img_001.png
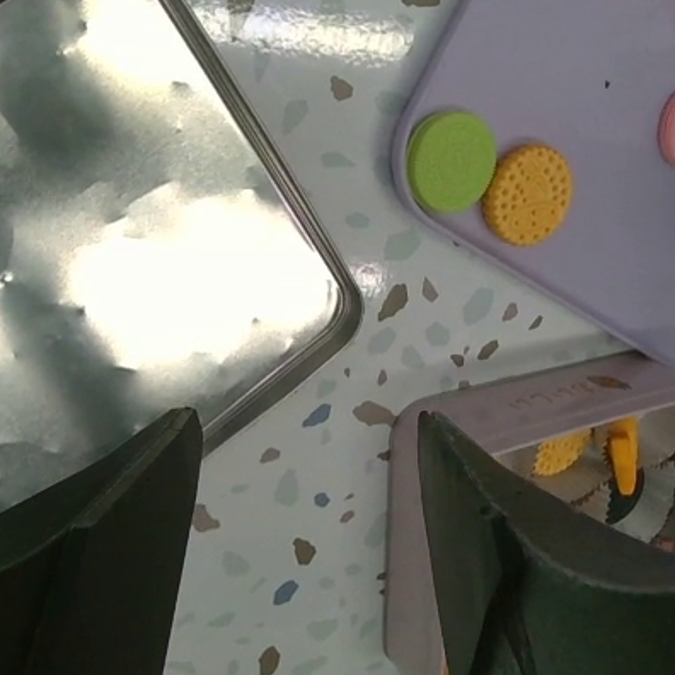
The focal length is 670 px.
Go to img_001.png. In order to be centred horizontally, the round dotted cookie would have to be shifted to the left.
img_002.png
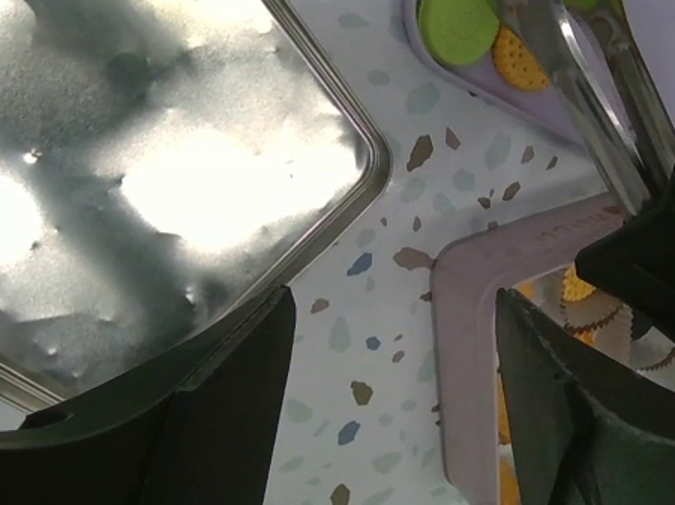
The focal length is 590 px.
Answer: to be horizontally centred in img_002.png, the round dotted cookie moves left.
